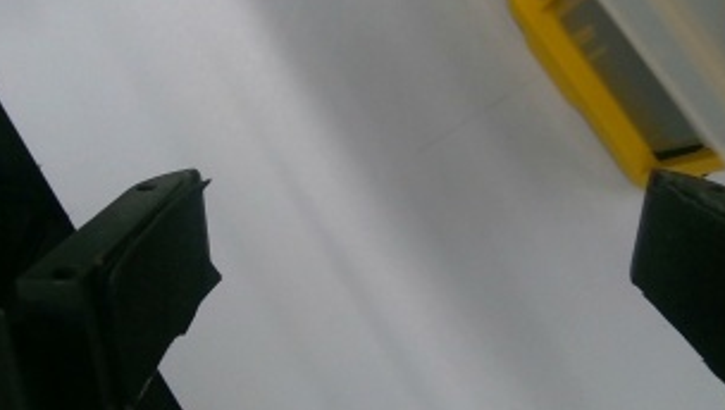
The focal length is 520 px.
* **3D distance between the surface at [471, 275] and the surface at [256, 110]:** 17.7 centimetres.
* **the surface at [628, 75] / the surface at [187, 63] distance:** 27.4 centimetres.
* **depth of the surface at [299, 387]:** 33.3 centimetres.
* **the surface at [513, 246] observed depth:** 34.1 centimetres.
